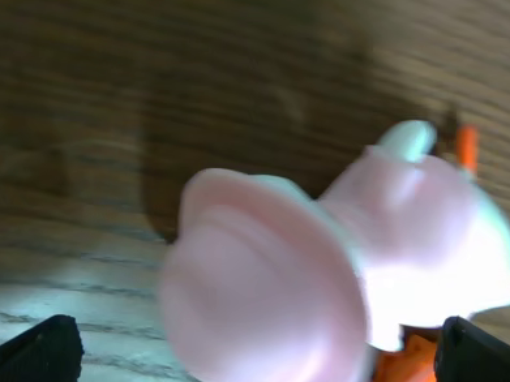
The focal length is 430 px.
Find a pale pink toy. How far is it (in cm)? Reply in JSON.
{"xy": [301, 275], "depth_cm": 9.3}
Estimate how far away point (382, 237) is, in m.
0.119
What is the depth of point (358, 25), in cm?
14.3
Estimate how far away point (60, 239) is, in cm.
12.5
